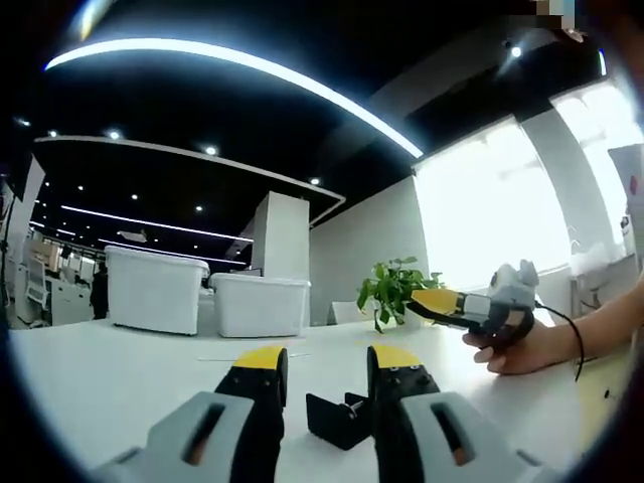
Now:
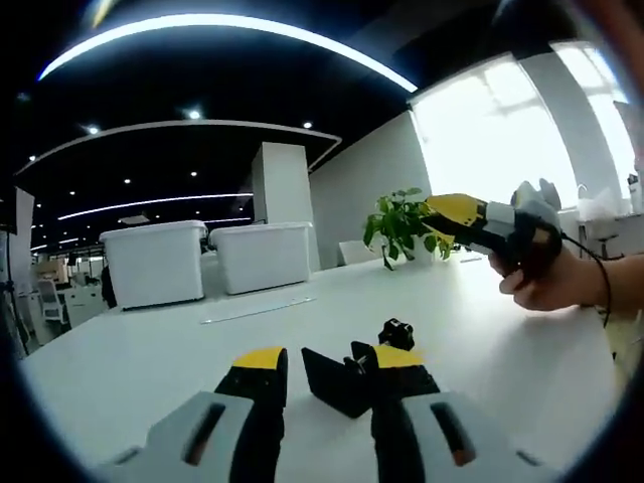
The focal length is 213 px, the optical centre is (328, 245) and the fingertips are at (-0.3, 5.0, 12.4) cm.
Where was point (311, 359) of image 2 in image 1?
[310, 401]
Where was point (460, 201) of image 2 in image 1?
[441, 295]
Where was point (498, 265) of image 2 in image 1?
[474, 340]
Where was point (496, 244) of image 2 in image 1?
[472, 327]
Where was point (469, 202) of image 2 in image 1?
[450, 295]
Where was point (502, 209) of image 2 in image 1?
[479, 301]
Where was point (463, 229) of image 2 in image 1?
[442, 316]
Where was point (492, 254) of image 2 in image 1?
[468, 334]
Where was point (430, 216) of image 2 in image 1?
[413, 303]
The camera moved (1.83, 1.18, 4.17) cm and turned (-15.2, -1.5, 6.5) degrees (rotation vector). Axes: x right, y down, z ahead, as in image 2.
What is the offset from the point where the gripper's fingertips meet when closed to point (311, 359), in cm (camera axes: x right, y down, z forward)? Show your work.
Same point in image 1: (310, 401)
Lens distortion: too large to triangulate
Depth ~ 13.2 cm
Right of the camera ~ -1.2 cm
Down from the camera ~ 7.9 cm
Offset = (right, down, depth) - fingertips = (-1.2, 7.9, 13.2) - (-0.3, 5.0, 12.4) = (-0.9, 2.9, 0.8) cm
Would closing now pinch that exact spot? no
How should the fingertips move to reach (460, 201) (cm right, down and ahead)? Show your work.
Same point in image 1: (441, 295)
Lens distortion: too large to triangulate
Depth ~ 18.4 cm
Right of the camera ~ 13.5 cm
Down from the camera ~ -4.5 cm
Offset = (right, down, depth) - fingertips = (13.5, -4.5, 18.4) - (-0.3, 5.0, 12.4) = (13.8, -9.5, 6.0) cm
Would closing now pinch that exact spot? no
